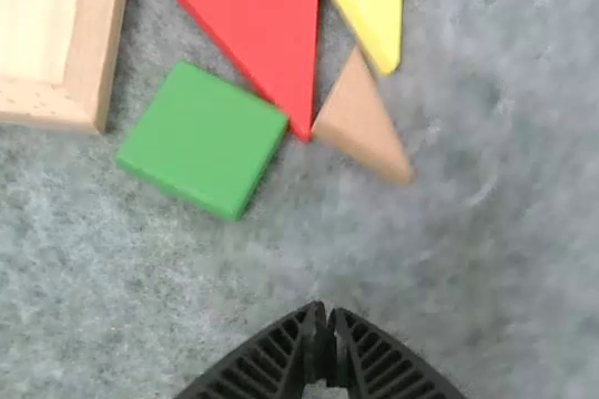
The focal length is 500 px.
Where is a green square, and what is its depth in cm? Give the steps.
Location: (205, 139)
Edge pixels: (148, 111), (262, 171)
Span in pixels = √((262 - 148)² + (171 - 111)²) = 129 px
Physical span ≈ 3.5 cm
Distance = focal length · physical span / span in pixels = 500 · 3.5 / 129 = 13.6 cm
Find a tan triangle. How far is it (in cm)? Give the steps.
Location: (353, 122)
Edge pixels: (323, 141), (386, 113)
Span in pixels = √((386 - 323)² + (141 - 113)²) = 69 px
Physical span ≈ 2.3 cm
Distance = focal length · physical span / span in pixels = 500 · 2.3 / 69 = 16.7 cm
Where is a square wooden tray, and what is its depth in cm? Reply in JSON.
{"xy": [60, 18], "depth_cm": 14.6}
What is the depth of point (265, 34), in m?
0.153
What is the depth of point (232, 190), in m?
0.140
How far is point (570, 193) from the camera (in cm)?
18.0
